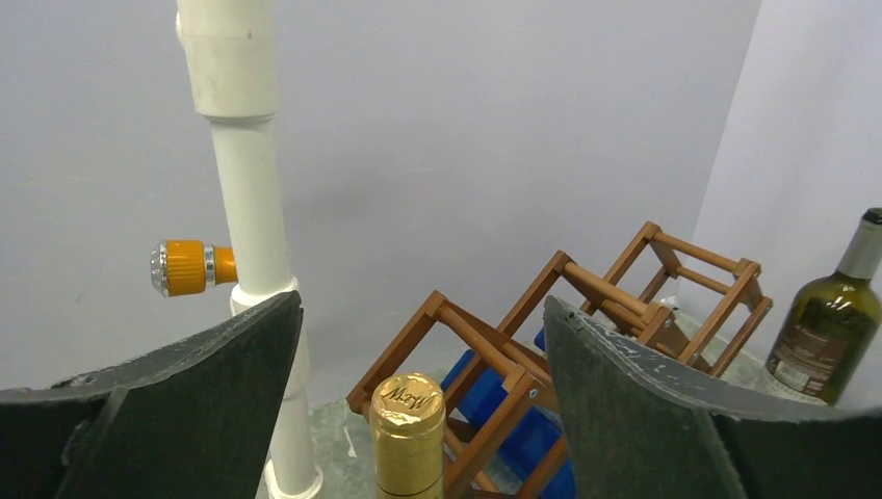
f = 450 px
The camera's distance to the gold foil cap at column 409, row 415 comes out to 16.1cm.
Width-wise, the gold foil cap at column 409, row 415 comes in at 2.7cm.
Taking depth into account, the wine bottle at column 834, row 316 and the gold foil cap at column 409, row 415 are 52.5cm apart.
